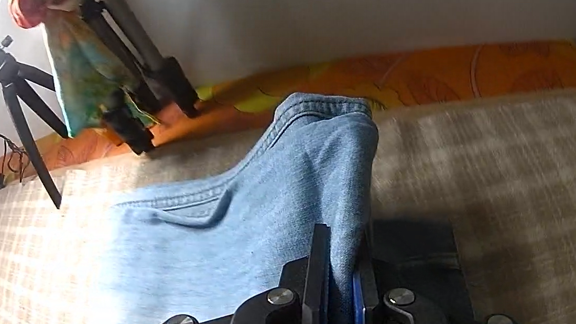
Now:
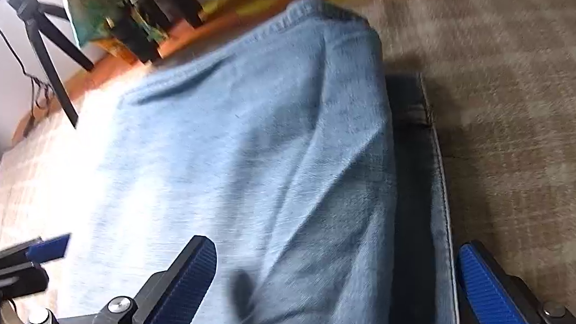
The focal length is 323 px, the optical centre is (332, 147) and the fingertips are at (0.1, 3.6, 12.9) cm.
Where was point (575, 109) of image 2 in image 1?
[564, 230]
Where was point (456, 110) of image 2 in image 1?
[470, 242]
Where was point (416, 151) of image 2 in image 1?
[452, 292]
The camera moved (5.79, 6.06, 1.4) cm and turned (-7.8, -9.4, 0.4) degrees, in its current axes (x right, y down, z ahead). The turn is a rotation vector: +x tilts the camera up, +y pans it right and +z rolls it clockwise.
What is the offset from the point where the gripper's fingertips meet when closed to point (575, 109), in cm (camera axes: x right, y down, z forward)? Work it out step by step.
Same point in image 1: (564, 230)
Lens distortion: too large to triangulate
Depth ≈ 15.6 cm
Right of the camera ≈ 14.9 cm
Down from the camera ≈ -2.3 cm
Offset = (right, down, depth) − fingertips = (14.9, -2.3, 15.6) − (0.1, 3.6, 12.9) = (14.8, -5.9, 2.7) cm
Between the fingers? no
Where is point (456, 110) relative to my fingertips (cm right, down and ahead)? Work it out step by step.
Same point in image 1: (470, 242)
Lens distortion: too large to triangulate
Depth ≈ 18.0 cm
Right of the camera ≈ 7.3 cm
Down from the camera ≈ -2.2 cm
Offset = (right, down, depth) − fingertips = (7.3, -2.2, 18.0) − (0.1, 3.6, 12.9) = (7.2, -5.8, 5.1) cm
Between the fingers? no
